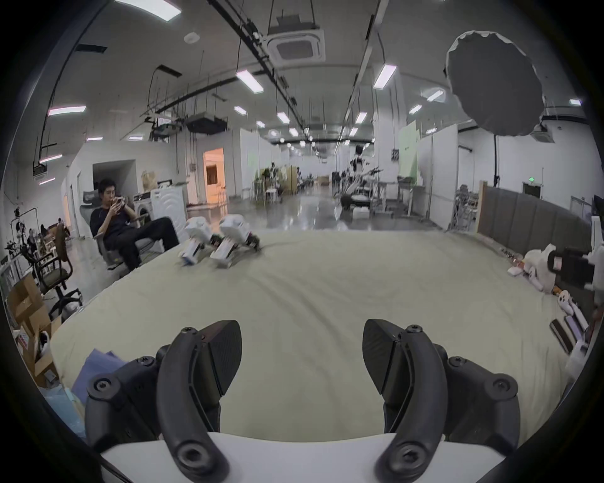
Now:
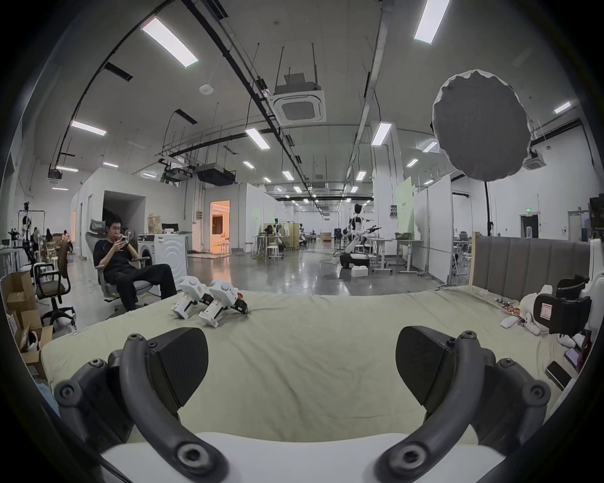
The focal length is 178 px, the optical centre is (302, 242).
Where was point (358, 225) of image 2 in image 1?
[360, 166]
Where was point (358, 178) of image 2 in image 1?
[357, 120]
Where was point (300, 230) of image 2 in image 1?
[297, 173]
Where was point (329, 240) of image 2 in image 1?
[327, 183]
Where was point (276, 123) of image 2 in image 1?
[269, 64]
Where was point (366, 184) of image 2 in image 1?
[367, 127]
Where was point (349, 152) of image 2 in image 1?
[348, 94]
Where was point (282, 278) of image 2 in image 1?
[281, 221]
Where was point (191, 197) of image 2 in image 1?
[182, 150]
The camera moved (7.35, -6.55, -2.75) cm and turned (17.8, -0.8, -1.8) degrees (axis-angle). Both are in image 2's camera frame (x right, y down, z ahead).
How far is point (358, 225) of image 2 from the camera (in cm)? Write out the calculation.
In image 1: (360, 166)
Lens distortion: too large to triangulate
Depth by eye ≈ 390.4 cm
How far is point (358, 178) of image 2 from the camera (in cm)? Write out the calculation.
In image 1: (357, 120)
Lens distortion: too large to triangulate
Depth by eye ≈ 663.7 cm
